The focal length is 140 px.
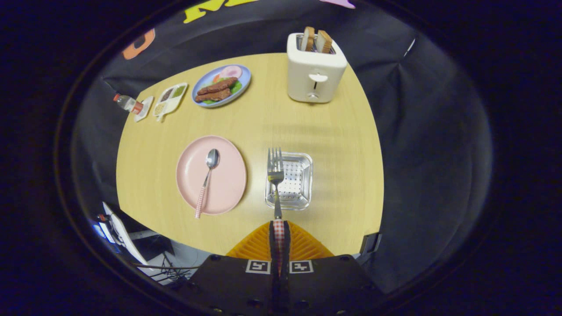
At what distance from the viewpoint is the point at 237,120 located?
34.0cm

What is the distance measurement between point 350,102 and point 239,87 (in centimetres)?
33.1

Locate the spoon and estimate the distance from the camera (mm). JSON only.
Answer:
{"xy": [207, 180], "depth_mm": 302}

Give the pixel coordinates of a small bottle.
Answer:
[128,103]

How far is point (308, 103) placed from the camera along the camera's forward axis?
1.143 feet

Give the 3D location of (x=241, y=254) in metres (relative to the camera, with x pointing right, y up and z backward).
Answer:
(-0.030, -0.074, -0.073)

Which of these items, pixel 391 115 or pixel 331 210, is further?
pixel 391 115

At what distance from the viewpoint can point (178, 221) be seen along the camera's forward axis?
284mm

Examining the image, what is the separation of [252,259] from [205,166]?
11.88 inches

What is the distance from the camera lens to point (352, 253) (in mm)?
263

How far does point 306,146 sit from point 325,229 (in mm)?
230

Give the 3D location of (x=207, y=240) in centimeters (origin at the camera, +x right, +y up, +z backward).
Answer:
(-20.8, -24.5, -27.6)

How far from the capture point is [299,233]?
109 mm

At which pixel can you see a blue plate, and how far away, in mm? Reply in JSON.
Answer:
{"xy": [245, 82], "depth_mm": 343}

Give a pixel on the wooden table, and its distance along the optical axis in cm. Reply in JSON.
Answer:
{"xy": [342, 145], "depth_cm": 32.5}

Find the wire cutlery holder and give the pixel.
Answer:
(290, 181)

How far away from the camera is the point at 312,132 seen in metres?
0.333

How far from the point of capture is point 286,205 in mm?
292

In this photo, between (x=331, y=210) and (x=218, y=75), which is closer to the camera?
(x=331, y=210)

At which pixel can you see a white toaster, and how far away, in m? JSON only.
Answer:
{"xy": [314, 70], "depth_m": 0.208}

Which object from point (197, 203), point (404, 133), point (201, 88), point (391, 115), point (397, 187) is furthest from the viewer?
point (391, 115)

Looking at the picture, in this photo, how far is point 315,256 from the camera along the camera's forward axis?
72 millimetres

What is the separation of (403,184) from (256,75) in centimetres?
69.6
